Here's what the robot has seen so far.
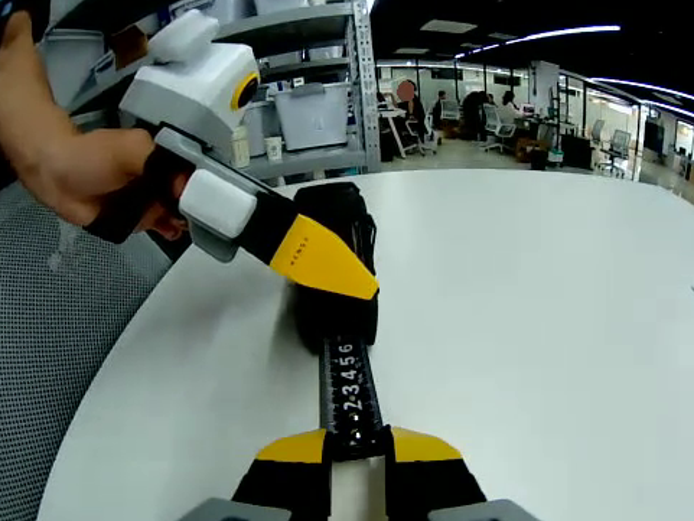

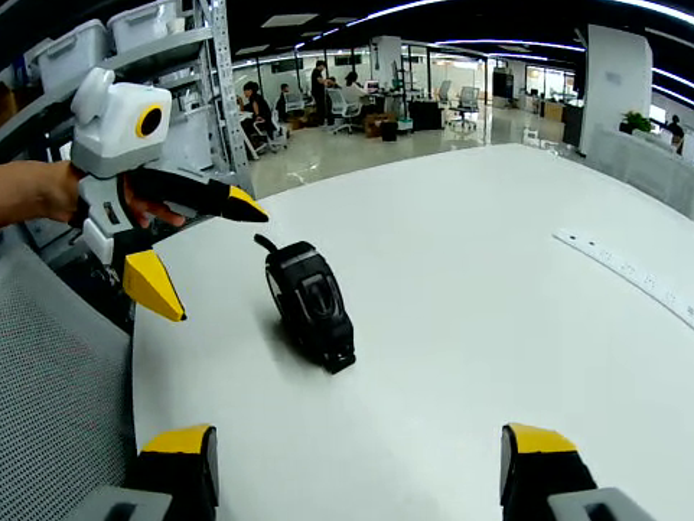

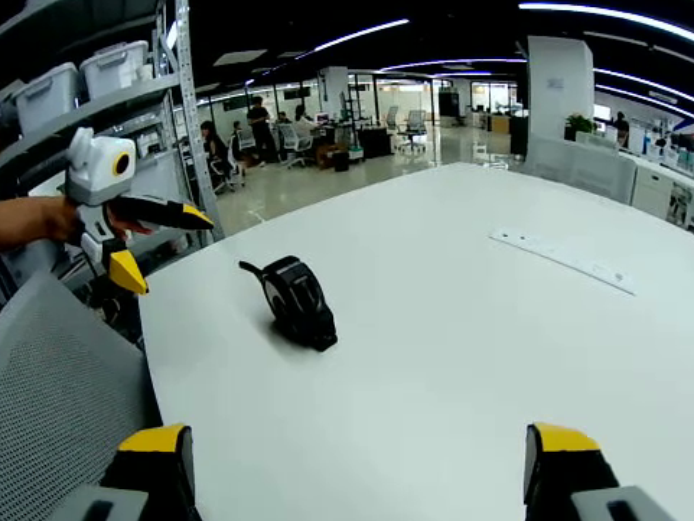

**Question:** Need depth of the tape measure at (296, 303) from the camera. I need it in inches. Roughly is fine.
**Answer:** From the viewpoint of this photo, the tape measure at (296, 303) is 12 in away.

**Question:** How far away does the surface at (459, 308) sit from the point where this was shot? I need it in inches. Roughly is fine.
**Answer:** The surface at (459, 308) appears at a camera distance of 14 in.

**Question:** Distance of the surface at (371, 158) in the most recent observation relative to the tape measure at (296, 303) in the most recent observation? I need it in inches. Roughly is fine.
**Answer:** From the tape measure at (296, 303) in the most recent observation to the surface at (371, 158) in the most recent observation it is 202 in.

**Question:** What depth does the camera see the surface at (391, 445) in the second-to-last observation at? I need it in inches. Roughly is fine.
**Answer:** The z-distance from the camera to the surface at (391, 445) in the second-to-last observation is 7 in.

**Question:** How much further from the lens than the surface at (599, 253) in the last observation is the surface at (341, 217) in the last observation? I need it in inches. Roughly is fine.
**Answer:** The difference in camera distance, the surface at (341, 217) in the last observation minus the surface at (599, 253) in the last observation, is 10 in.

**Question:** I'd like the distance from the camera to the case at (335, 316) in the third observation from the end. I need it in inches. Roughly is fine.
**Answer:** The case at (335, 316) in the third observation from the end has a depth from the camera of 6 in.

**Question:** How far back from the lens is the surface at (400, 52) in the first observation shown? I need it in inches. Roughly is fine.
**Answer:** The surface at (400, 52) in the first observation shown is at a depth of 196 in.

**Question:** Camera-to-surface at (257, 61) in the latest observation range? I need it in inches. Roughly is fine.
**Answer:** The surface at (257, 61) in the latest observation is at a depth of 191 in.

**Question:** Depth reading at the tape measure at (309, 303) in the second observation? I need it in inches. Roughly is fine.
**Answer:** The distance from the camera to the tape measure at (309, 303) in the second observation comes out to 9 in.

